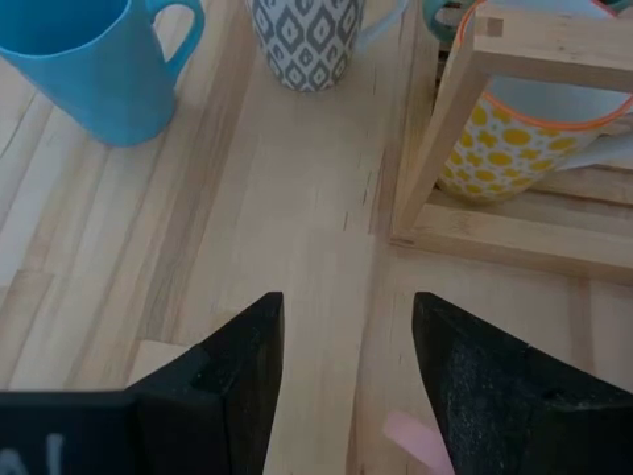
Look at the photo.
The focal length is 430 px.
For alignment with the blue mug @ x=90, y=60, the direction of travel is left.
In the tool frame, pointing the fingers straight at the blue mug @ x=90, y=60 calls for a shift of 5 in to the left and 3 in up.
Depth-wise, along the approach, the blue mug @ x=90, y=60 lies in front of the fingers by 6 in.
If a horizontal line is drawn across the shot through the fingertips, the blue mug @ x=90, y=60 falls above it.
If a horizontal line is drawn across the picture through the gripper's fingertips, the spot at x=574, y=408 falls below it.
